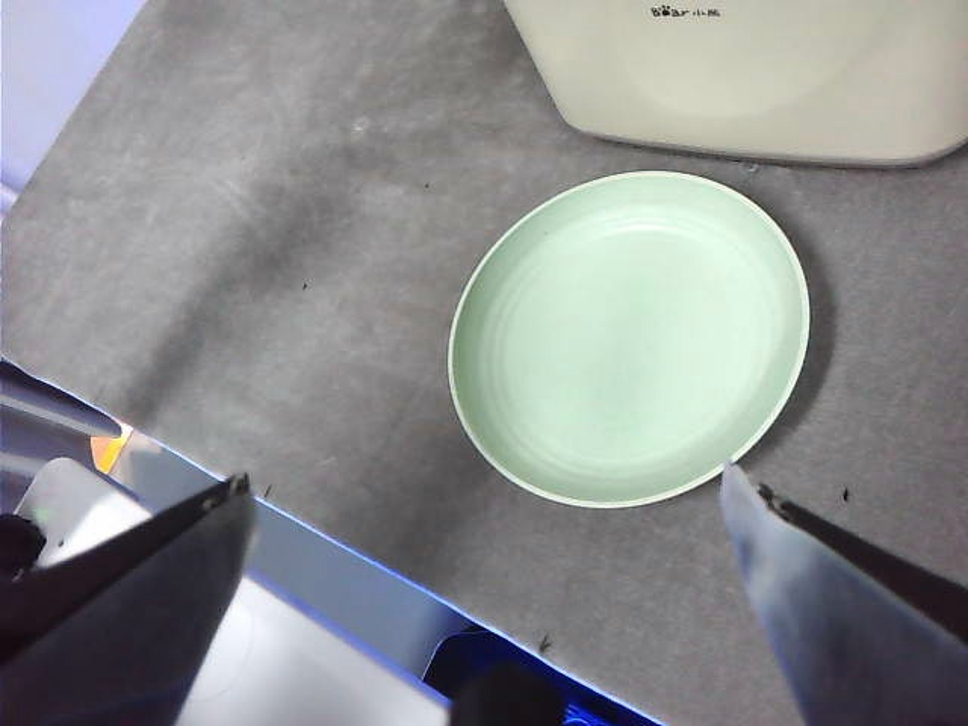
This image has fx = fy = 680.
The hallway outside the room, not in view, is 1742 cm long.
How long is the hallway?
The hallway is 1742 cm long.
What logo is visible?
A small dark "Bear" logo with Chinese characters beside it is visible.
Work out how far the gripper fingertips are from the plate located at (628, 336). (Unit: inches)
10.4
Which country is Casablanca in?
Morocco
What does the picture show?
A gripper's two fingers reach over a grey surface holding an empty pale green plate, with part of a cream-coloured object behind it.
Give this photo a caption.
Empty pale green plate on grey
